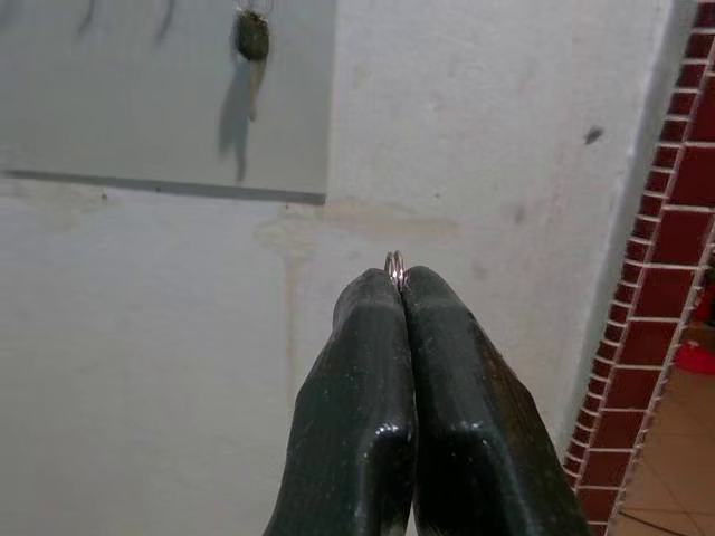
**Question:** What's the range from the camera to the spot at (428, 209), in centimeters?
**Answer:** Roughly 40.8 cm.

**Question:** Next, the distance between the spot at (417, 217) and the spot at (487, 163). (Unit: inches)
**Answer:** That's roughly 3.0 in.

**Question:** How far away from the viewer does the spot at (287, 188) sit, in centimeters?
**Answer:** About 40.7 cm from the camera.

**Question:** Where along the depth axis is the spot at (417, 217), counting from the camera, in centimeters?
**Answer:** Somewhere near 41.1 cm.

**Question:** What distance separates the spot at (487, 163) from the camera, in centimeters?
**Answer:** It's 39.0 cm away.

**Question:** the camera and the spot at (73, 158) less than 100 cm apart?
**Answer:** Yep.

